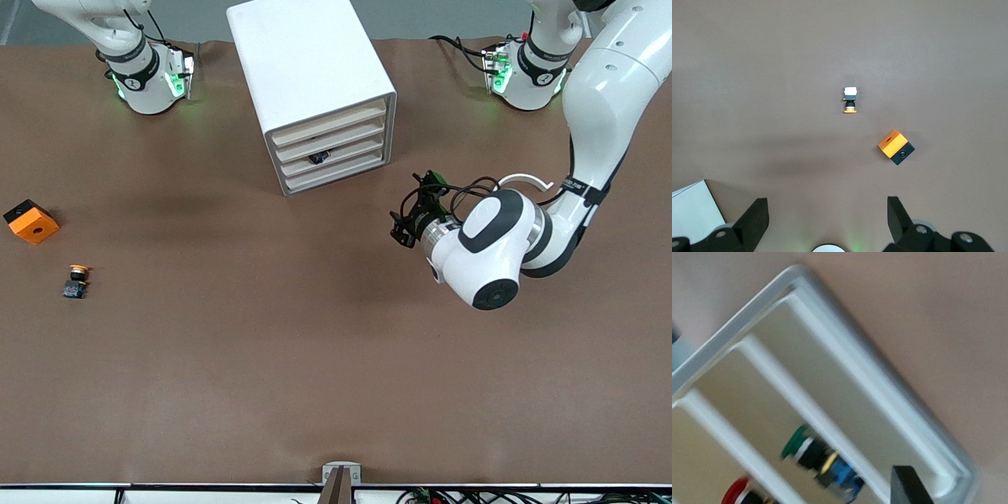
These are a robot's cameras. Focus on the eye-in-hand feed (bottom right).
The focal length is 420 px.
How far away from the viewer does the red button @ (750, 501) sit? Tell me briefly. That's 15.1 inches.
With the gripper opened to 0.63 inches, will the green-capped button @ (817, 455) fit between the fingers? (Y/N) N
Give the true size of the green-capped button @ (817, 455) along its longest axis. Tell me briefly. Around 3.1 inches long.
how far away is the cabinet @ (877, 379) from the camera in this shot
Tell me briefly. Depth: 15.9 inches.
